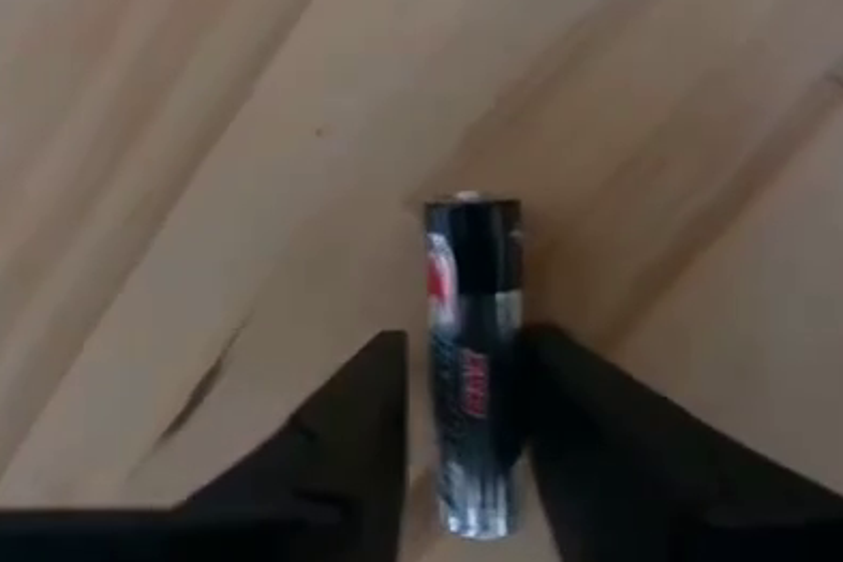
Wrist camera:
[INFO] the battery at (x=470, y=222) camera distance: 4 inches
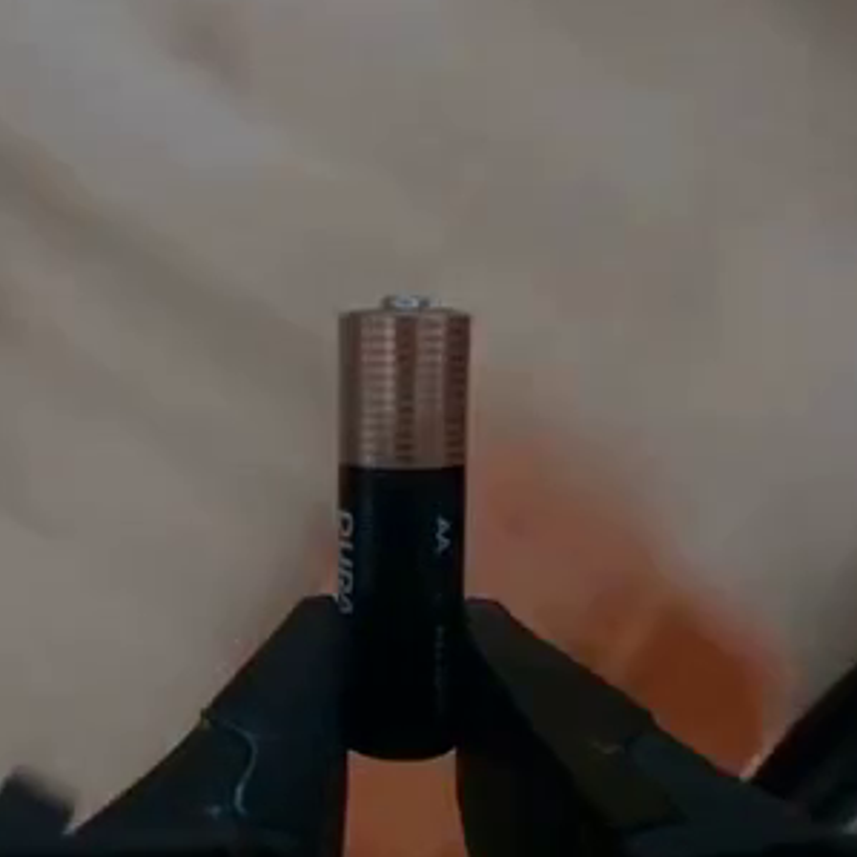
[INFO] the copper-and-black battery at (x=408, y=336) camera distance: 4 inches
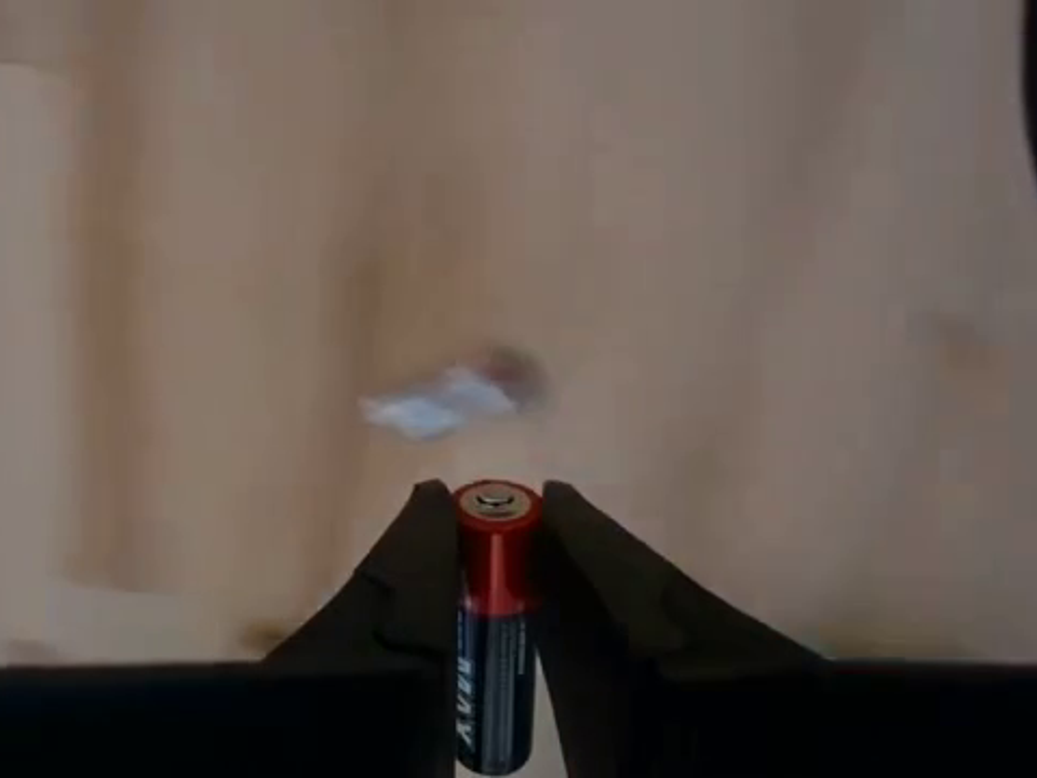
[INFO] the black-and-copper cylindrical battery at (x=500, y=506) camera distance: 4 inches
